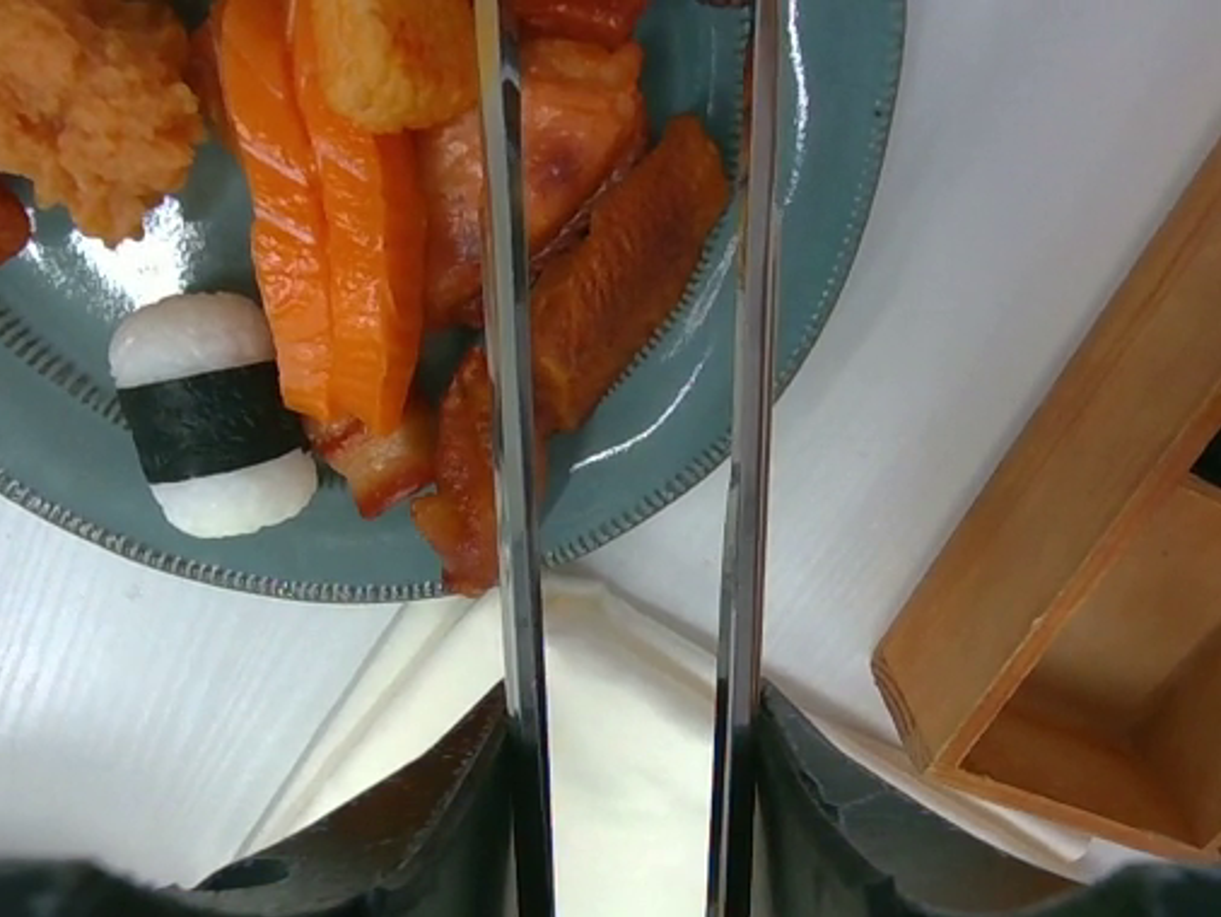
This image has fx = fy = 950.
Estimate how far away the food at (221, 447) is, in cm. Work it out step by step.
Real size ≈ 4.7 cm
Edges: (171, 298), (250, 531)
Apparent size = √((250 - 171)² + (531 - 298)²) = 246 px
Depth = focal length · real size / apparent size = 950 · 4.7 / 246 = 18.2 cm
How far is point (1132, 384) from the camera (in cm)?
20.1
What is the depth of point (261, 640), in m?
0.251
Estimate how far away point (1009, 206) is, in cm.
20.7
